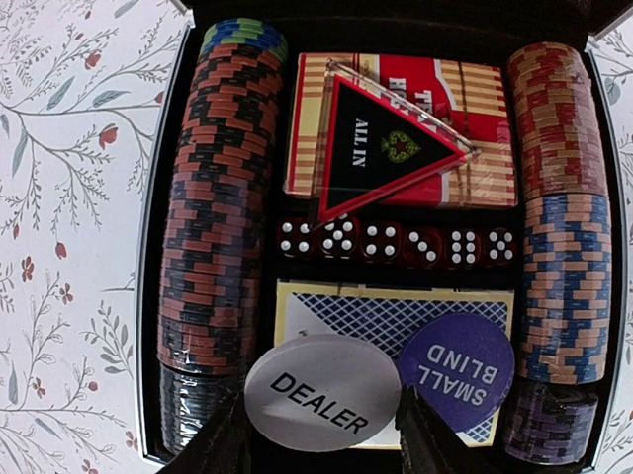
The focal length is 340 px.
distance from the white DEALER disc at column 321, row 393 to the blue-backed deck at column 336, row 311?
Roughly 35 millimetres.
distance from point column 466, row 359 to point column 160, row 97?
Roughly 197 millimetres.
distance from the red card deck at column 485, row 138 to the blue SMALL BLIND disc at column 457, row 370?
Roughly 89 millimetres.
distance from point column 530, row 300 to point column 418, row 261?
Roughly 47 millimetres.
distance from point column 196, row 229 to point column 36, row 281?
Roughly 153 millimetres.
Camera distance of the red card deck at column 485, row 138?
Roughly 120 millimetres.
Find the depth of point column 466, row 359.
About 107 millimetres.
